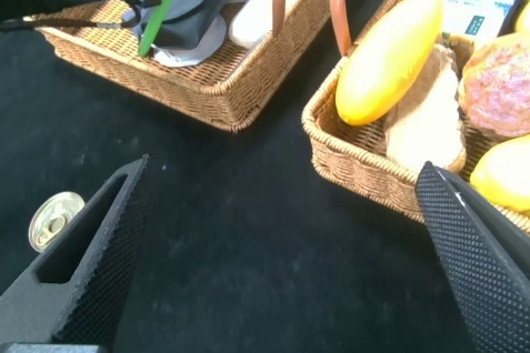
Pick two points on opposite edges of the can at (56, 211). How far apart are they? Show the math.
Physical size ≈ 6.4 cm
Edge pixels: (29, 240), (75, 193)
Size in pixels = √((75 - 29)² + (240 - 193)²) = 66 px
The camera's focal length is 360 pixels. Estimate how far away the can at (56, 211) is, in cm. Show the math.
Depth = focal length × physical size / size in pixels = 360 × 6.4 / 66 = 34.9 cm
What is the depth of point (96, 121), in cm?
47.0
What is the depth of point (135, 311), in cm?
33.2
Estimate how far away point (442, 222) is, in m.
0.109
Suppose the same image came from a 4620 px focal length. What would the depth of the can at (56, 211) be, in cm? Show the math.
Depth = focal length × physical size / size in pixels = 4620 × 6.4 / 66 = 448.0 cm
